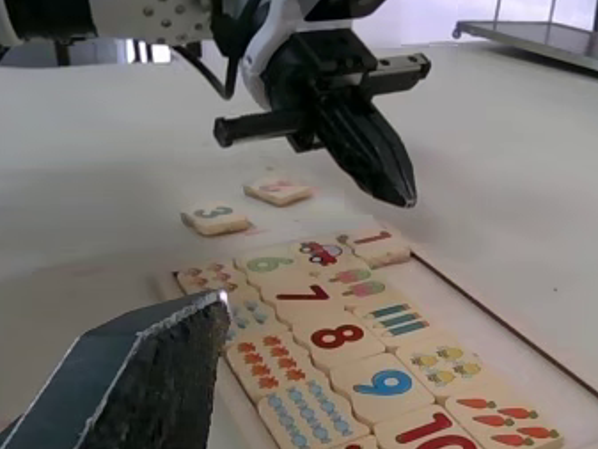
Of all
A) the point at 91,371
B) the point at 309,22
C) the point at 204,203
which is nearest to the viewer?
the point at 91,371

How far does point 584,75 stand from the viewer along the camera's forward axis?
730 millimetres

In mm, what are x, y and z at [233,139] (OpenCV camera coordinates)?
(-33, -43, 367)

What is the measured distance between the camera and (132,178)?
47.7cm

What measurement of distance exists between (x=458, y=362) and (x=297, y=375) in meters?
0.061

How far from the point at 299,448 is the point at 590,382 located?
0.113 m

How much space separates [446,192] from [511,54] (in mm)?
481

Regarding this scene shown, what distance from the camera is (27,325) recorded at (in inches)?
12.27

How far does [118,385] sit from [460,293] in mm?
262

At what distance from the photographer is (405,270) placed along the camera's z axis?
1.108 feet

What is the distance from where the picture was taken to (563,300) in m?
0.304

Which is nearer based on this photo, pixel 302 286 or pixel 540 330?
pixel 540 330

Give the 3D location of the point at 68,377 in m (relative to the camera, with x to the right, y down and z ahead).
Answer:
(-0.023, 0.015, 0.072)

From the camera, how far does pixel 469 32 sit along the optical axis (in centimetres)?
88.3

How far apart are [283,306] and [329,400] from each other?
0.069m

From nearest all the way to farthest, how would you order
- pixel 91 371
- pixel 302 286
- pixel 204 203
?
pixel 91 371, pixel 302 286, pixel 204 203

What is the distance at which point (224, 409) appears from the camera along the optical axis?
0.815ft

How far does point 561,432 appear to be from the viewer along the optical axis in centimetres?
22.3

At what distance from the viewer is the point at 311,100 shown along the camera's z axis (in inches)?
14.54

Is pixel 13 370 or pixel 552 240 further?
pixel 552 240

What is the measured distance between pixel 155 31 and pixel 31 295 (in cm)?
17.1

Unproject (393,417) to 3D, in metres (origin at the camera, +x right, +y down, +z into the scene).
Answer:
(0.032, 0.066, 0.232)
